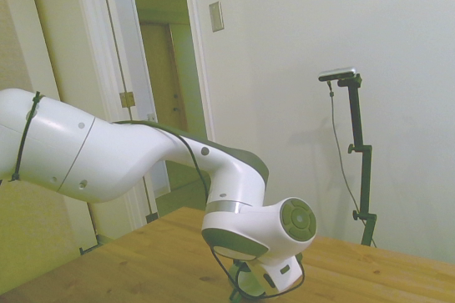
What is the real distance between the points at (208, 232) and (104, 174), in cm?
18.5
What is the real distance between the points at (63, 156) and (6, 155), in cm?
5.6
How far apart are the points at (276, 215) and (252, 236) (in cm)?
5.0
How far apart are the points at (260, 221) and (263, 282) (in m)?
0.233
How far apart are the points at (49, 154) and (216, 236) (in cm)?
25.3
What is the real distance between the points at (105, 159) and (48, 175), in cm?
6.4
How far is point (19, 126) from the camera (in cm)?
35.3
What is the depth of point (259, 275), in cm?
67.2
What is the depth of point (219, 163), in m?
0.545
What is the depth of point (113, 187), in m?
0.409
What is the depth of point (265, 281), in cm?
66.0
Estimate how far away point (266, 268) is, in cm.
59.2
